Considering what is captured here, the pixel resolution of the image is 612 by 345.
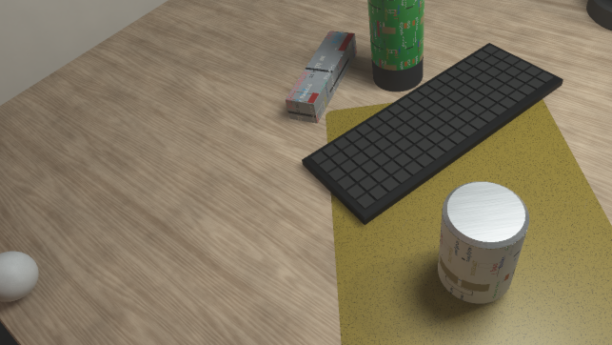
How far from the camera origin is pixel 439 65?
0.743 m

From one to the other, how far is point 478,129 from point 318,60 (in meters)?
0.261

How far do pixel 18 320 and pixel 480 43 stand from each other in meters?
0.739

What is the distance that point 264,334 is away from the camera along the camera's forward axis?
50.3 centimetres

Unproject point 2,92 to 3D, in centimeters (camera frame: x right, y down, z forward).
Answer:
(-52.8, -13.9, 85.3)

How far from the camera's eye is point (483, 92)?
662 millimetres

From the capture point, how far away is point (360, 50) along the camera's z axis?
80.2cm

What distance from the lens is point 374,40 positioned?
67.3cm

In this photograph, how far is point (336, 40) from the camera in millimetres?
763

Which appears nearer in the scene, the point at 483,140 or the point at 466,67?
the point at 483,140

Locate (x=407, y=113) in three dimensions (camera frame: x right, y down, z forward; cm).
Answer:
(14.0, -8.0, 65.8)

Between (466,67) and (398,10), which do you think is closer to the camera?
(398,10)

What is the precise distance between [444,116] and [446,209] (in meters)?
0.241

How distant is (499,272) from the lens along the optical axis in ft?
1.435

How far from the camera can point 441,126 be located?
0.636 meters

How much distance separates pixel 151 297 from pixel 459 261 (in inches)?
13.32
